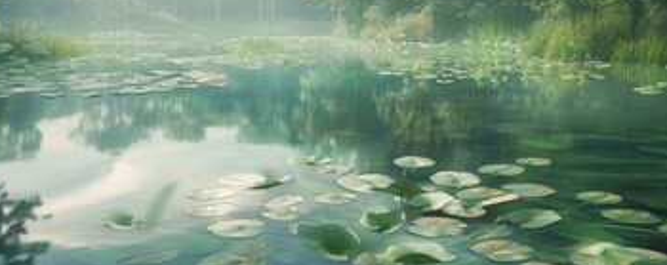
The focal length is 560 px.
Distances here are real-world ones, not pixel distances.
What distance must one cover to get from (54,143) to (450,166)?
9.43ft

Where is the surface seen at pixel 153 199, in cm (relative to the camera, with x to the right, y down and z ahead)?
(-86, 32, 279)

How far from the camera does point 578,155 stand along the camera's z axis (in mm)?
3576

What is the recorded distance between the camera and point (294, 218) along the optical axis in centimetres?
240

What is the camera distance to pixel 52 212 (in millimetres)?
2602

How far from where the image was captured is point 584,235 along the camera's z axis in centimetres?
211

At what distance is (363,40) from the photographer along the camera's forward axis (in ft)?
90.2

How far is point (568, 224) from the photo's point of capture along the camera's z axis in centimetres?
224

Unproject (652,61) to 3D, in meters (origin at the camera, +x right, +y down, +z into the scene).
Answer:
(6.43, -1.42, 10.99)

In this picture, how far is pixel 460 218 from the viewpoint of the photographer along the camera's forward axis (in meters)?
2.34

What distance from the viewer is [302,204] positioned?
2.60 m

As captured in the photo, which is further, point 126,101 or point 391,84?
point 391,84

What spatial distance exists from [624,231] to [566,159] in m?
1.38

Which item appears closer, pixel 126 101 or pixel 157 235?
pixel 157 235

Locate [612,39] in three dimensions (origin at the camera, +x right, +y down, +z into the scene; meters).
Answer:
(6.59, -2.20, 12.94)

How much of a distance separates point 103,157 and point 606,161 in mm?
3183

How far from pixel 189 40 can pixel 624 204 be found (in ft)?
87.1

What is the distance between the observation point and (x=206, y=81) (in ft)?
28.7

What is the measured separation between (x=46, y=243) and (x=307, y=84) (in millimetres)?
6481

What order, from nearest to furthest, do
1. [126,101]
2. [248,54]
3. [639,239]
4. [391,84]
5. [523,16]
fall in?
1. [639,239]
2. [126,101]
3. [391,84]
4. [248,54]
5. [523,16]

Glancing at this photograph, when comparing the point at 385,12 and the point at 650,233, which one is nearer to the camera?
the point at 650,233

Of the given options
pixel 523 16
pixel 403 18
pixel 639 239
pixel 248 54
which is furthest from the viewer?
pixel 403 18

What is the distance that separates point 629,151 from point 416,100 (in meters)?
3.06
